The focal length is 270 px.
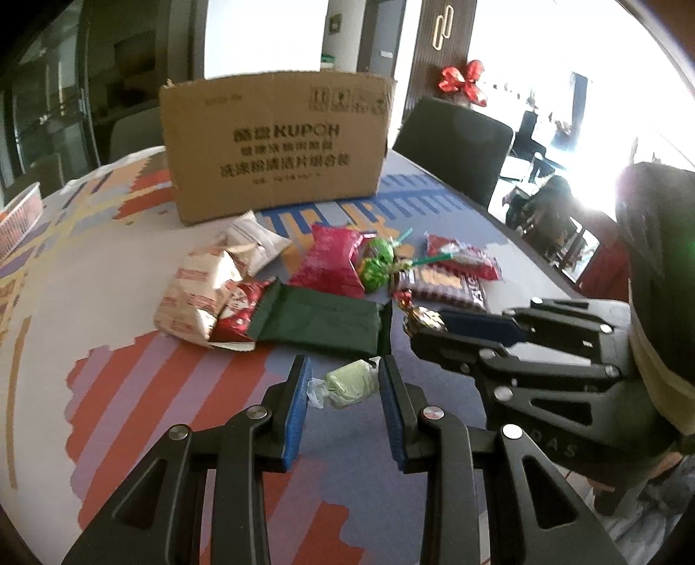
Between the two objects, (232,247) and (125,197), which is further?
(125,197)

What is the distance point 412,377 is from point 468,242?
187 millimetres

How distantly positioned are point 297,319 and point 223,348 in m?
0.054

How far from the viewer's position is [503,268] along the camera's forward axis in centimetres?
25.1

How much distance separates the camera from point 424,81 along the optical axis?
1.848 metres

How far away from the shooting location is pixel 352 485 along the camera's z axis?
0.112 metres

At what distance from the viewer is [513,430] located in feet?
0.202

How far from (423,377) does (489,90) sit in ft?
11.009

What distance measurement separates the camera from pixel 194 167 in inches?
7.86

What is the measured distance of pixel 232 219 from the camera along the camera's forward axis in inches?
10.08

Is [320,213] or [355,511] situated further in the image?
[320,213]

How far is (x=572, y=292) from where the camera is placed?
9.49 inches

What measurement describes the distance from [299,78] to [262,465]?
10.38 inches

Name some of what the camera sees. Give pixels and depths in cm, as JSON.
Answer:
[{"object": "cardboard box", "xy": [278, 144], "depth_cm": 21.8}, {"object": "pale green wrapped candy", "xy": [352, 383], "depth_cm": 11.3}, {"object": "patterned tablecloth", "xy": [130, 391], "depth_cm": 12.5}]

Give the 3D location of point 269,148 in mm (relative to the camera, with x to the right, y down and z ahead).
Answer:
(-71, -138, 218)

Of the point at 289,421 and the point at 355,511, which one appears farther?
the point at 355,511

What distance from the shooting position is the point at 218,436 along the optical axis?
64 millimetres

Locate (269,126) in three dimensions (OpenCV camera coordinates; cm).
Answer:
(-6.8, -15.4, 20.1)
